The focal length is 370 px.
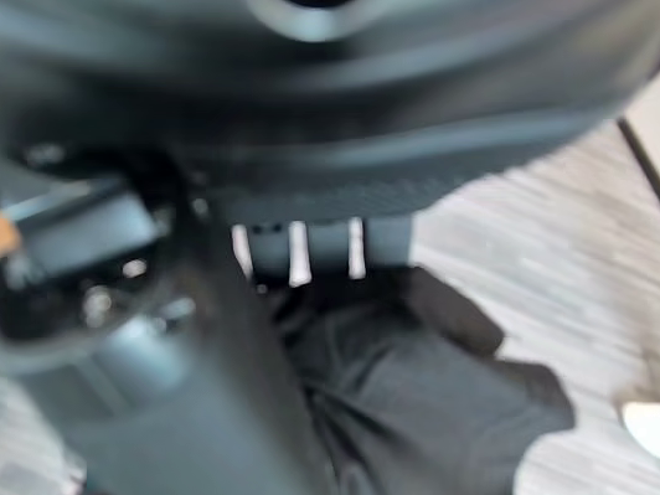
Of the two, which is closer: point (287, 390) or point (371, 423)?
point (287, 390)

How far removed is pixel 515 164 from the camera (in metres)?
0.062

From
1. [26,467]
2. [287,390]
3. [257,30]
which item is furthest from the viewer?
[26,467]

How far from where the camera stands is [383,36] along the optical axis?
46 millimetres

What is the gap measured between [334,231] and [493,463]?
83 millimetres

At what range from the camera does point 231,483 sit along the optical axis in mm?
65

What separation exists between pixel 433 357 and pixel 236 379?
0.208ft

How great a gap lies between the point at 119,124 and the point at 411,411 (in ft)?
0.309

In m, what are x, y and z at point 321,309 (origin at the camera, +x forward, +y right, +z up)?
(0.117, -0.003, -0.020)

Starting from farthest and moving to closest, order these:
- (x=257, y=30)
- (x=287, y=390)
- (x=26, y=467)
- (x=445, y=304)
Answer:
(x=26, y=467) → (x=445, y=304) → (x=287, y=390) → (x=257, y=30)

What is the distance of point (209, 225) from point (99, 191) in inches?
0.72

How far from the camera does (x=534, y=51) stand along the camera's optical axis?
1.93 inches

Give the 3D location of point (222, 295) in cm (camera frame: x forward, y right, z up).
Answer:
(6.4, -1.9, -0.8)

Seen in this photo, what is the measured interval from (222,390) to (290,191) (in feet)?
0.112

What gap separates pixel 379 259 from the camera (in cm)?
13.3

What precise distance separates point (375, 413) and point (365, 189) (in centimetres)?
6.1

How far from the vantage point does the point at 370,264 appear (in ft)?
0.438

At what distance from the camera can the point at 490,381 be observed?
0.353 ft

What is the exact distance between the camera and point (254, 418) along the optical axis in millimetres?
65

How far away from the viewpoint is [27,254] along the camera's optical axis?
0.055 m

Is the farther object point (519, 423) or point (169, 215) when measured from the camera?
point (519, 423)

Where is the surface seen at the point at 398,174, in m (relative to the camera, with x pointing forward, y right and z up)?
(0.061, 0.011, 0.012)

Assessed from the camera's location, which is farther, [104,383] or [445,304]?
[445,304]
